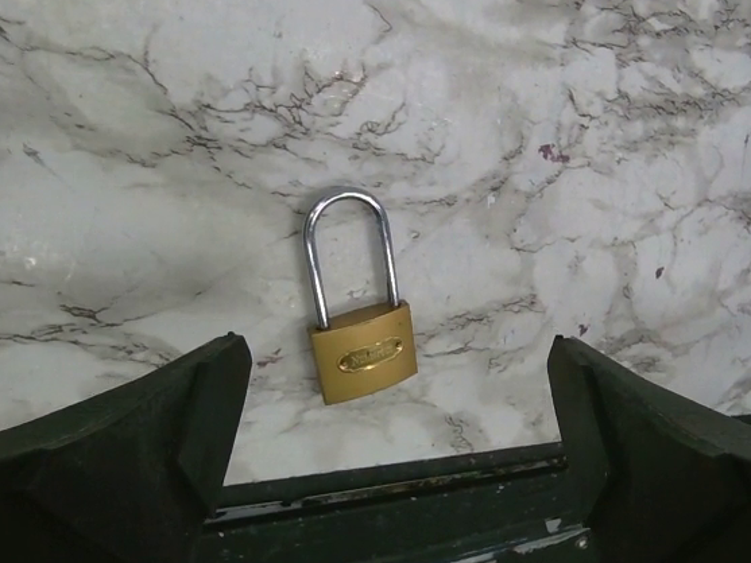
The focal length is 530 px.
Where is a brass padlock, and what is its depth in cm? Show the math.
Pixel: (362, 346)
Edges: (331, 191), (374, 390)
Apparent span = √((374 − 331)² + (390 − 191)²) = 204 px
True span ≈ 11.1 cm
Distance from the camera = focal length × true span ÷ apparent span = 530 × 11.1 ÷ 204 = 28.8 cm
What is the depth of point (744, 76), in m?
0.379
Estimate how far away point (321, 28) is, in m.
0.240
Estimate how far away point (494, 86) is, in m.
0.289
